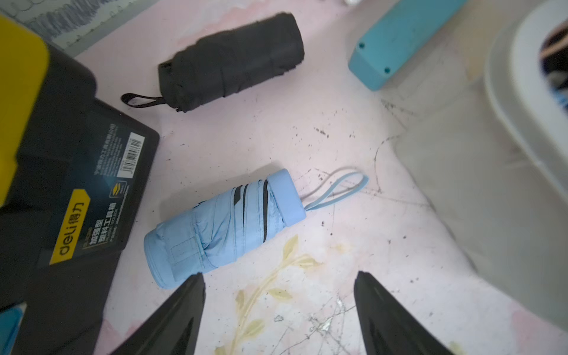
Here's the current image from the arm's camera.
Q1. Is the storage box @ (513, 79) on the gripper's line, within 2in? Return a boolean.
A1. False

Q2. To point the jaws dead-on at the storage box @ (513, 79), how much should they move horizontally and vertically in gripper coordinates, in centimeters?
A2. Right: 9.4cm / up: 8.3cm.

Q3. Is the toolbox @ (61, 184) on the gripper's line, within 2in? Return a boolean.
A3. False

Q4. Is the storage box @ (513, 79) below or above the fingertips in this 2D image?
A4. Above.

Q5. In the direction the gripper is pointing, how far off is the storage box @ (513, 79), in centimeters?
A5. 2.5cm.

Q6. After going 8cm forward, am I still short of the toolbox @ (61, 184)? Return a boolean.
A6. False

